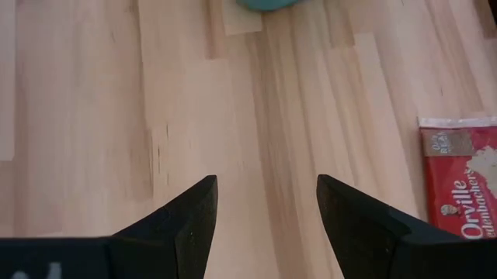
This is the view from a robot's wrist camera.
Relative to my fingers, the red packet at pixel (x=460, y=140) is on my right.
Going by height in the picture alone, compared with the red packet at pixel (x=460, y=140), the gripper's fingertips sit lower.
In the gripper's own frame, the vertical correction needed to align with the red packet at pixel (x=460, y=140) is 2.8 cm down.
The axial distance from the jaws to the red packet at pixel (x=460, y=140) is 13.1 cm.
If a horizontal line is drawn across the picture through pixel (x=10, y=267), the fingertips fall above it.
